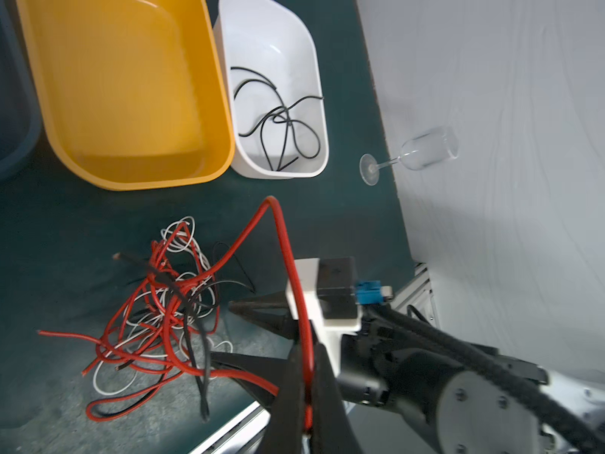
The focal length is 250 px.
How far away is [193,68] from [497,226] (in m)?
0.64

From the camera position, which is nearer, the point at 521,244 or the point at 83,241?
the point at 83,241

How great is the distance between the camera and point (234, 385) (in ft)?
1.11

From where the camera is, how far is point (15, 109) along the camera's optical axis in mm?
231

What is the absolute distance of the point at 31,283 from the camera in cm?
23.2

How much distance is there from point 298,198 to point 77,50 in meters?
0.32

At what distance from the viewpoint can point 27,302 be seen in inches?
9.05

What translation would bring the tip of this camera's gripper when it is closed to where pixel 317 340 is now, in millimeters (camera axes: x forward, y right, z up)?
(75, 9, -23)

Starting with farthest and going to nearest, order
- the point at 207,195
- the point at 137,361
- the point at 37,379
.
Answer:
the point at 207,195
the point at 137,361
the point at 37,379

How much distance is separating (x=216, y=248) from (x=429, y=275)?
57.9 centimetres

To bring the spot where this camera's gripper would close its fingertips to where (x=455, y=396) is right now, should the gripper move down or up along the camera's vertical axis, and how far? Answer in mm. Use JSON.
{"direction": "down", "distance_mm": 51}

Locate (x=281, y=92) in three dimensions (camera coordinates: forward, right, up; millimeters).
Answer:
(434, -37, 218)

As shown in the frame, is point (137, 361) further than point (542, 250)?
No

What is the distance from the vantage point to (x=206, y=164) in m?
0.33

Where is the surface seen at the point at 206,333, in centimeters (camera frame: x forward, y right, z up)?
(32.3, -12.0, -12.4)

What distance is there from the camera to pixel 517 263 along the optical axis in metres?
0.54

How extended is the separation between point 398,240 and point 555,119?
0.35 meters

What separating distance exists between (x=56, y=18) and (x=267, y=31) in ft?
0.84

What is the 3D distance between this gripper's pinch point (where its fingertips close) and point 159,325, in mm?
255

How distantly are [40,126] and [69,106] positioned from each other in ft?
0.25

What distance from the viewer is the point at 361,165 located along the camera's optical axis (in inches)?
21.92

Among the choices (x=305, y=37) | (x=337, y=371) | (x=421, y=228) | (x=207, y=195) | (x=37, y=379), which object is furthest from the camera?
(x=421, y=228)

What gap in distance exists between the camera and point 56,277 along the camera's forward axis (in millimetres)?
243

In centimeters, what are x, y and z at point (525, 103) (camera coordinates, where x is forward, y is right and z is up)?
(47.1, 42.2, 21.9)

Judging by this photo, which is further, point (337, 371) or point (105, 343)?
point (105, 343)

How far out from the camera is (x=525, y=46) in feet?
1.49

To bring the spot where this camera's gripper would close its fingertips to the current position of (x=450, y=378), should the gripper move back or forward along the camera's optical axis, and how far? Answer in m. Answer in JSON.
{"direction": "forward", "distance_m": 0.066}
